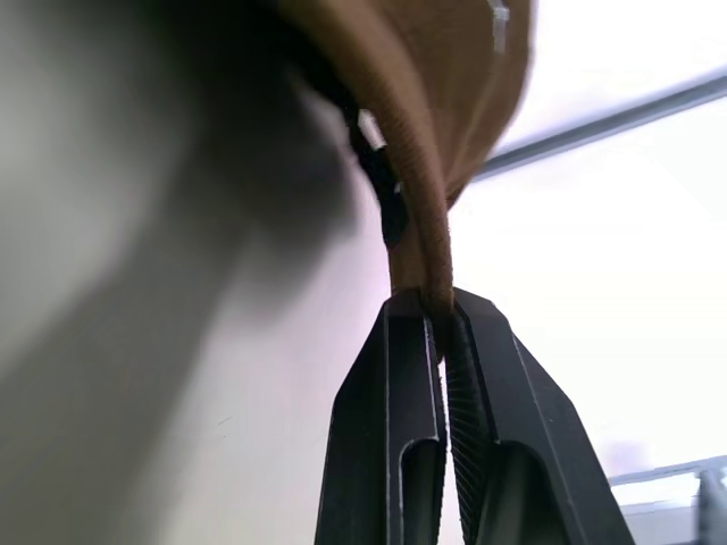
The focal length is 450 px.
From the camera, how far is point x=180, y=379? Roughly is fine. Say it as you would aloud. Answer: Eleven centimetres
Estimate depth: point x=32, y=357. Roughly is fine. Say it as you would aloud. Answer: Eight centimetres
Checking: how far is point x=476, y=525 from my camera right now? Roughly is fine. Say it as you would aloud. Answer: Six centimetres
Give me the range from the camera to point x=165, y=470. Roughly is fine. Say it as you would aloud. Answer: Nine centimetres
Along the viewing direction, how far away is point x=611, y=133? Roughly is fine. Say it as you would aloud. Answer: Seventy-seven centimetres
